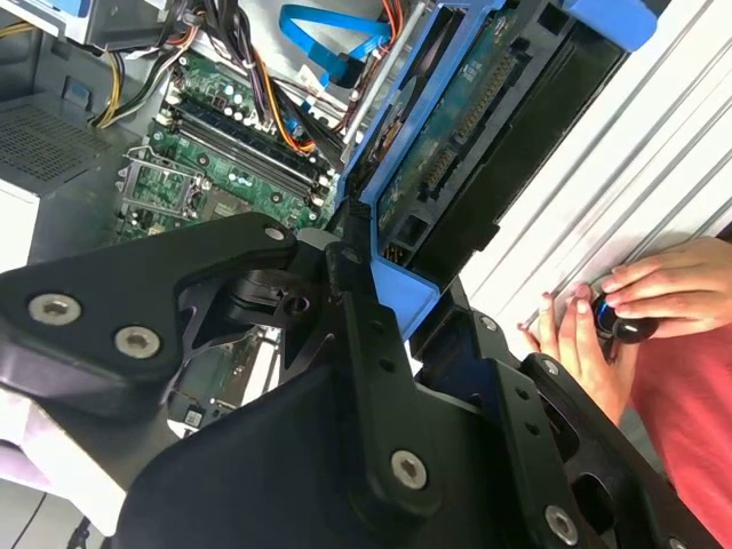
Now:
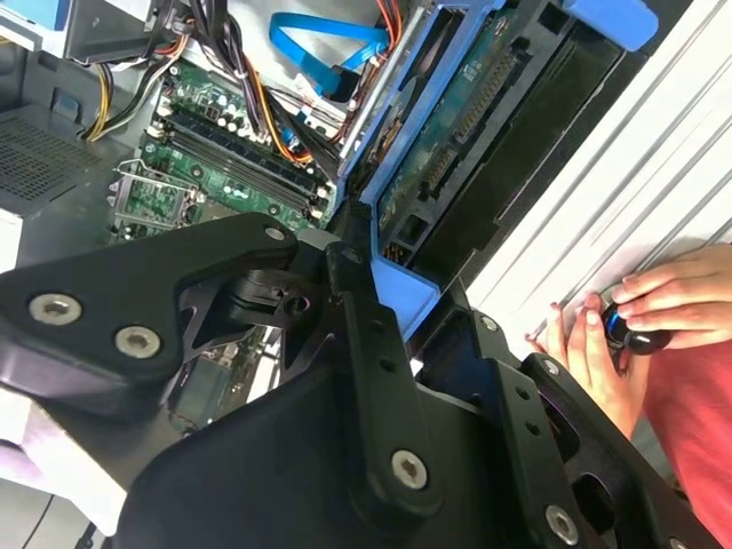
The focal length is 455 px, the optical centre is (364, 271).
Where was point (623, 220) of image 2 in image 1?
[613, 212]
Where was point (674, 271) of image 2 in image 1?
[660, 262]
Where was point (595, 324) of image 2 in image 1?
[585, 312]
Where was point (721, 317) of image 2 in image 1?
[704, 306]
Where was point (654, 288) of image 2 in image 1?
[641, 278]
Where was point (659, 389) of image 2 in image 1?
[646, 378]
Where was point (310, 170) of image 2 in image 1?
[312, 160]
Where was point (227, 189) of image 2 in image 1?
[231, 176]
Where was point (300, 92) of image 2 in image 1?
[305, 83]
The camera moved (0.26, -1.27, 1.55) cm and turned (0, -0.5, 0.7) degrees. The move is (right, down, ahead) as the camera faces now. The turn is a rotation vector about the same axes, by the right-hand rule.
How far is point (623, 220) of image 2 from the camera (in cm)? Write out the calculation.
In image 1: (613, 212)
Lens distortion: small
With the camera's turn undone = (613, 212) rotated by (0, 0.5, -0.7) degrees = (617, 209)
Disparity in y = 209 - 220 = -11 px
Pixels from centre = 209 - 271 = -62 px
Depth = (focal length · move down - pixels from centre · move ahead) / disparity = (455 · (-1.27) - (-62) · 1.55) / (-11) = (-577.85 - (-96.1)) / (-11) = -481.75 / (-11) = 43.8 cm
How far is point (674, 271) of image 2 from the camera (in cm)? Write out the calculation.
In image 1: (660, 262)
Lens distortion: small
With the camera's turn undone = (660, 262) rotated by (0, 0.5, -0.7) degrees = (666, 258)
Disparity in y = 258 - 271 = -13 px
Pixels from centre = 258 - 271 = -13 px
Depth = (focal length · move down - pixels from centre · move ahead) / disparity = (455 · (-1.27) - (-13) · 1.55) / (-13) = (-577.85 - (-20.15)) / (-13) = -557.7 / (-13) = 42.9 cm
